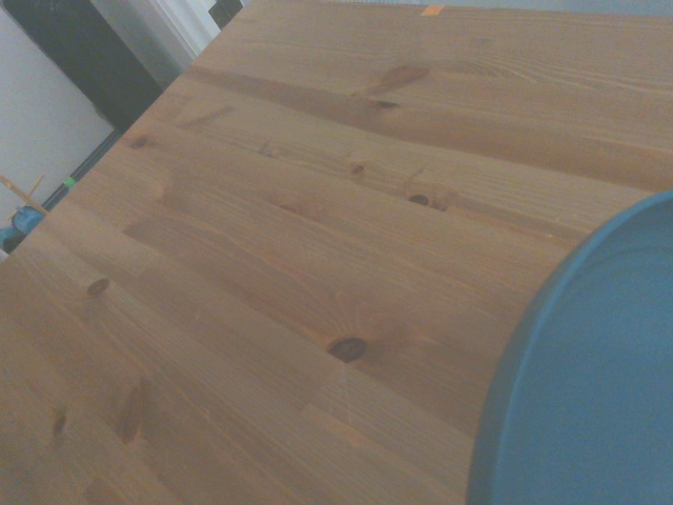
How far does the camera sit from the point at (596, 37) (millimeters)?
Roughly 524 mm
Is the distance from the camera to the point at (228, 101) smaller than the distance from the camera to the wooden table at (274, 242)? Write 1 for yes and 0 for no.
0
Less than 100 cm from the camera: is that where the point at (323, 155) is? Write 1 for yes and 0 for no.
1
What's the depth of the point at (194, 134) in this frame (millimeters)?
Roughly 725 mm
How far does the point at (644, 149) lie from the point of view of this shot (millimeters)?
Roughly 439 mm
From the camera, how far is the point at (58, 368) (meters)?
Roughly 0.581 m
